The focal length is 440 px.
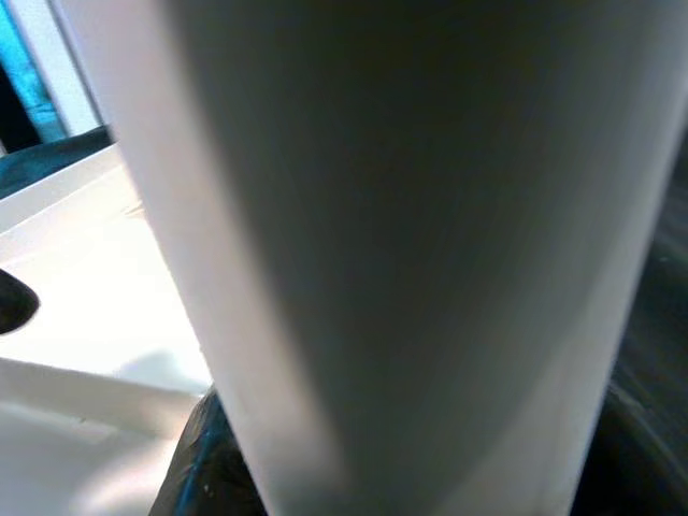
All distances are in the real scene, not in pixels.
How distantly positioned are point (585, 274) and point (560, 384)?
0.018 meters

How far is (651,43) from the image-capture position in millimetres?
61

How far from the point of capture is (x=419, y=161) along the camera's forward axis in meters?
0.047

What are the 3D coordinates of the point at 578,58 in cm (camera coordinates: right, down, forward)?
(2.7, -2.3, 5.1)

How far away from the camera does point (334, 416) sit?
0.061 meters

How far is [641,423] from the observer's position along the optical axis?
0.212 ft

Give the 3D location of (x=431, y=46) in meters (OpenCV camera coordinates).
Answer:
(0.009, -0.021, 0.044)

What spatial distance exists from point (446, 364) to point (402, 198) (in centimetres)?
2.4

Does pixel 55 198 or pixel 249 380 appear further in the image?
pixel 55 198

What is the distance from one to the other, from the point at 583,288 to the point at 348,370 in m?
0.038

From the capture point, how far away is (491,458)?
0.210 ft

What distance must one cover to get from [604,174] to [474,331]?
0.036 metres

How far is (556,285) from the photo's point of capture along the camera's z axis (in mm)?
61

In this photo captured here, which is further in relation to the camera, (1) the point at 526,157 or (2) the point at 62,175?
(2) the point at 62,175

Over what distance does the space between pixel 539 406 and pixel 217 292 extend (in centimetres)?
4.9

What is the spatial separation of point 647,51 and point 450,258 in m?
0.042

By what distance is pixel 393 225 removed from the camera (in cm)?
5.0

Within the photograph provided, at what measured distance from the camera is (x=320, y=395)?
0.060 m

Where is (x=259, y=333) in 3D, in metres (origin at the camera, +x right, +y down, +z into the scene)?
(-0.012, 0.011, 0.060)

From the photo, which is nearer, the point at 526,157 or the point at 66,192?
the point at 526,157

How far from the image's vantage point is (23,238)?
25.8 cm
